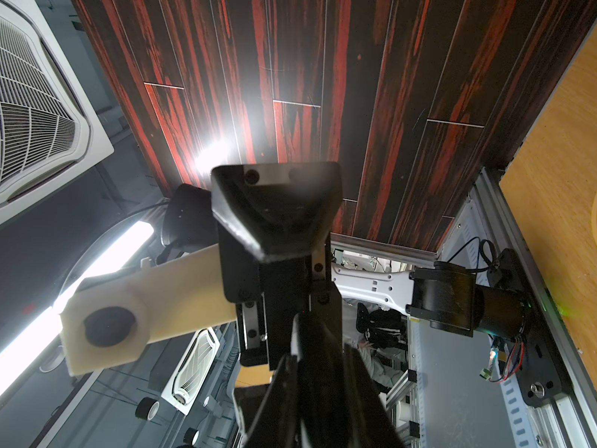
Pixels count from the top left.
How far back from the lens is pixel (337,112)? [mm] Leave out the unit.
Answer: 549
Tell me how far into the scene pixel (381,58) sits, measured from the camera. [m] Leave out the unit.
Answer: 0.461
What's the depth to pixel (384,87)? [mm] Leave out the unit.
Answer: 490
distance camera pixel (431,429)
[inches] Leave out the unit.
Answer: 22.3
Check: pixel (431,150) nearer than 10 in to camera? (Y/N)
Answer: N
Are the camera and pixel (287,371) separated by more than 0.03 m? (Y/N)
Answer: Y
